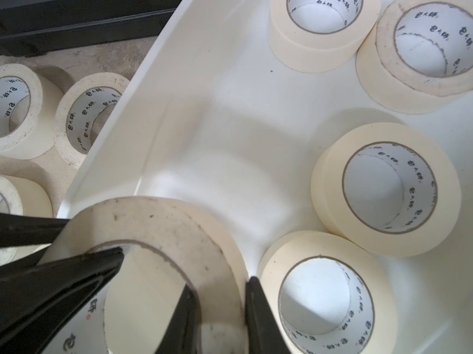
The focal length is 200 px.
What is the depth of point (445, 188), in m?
0.176
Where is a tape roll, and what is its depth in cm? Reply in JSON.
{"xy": [4, 89], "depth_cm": 27.4}
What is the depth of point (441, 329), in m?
0.161
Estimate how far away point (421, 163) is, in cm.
18.5
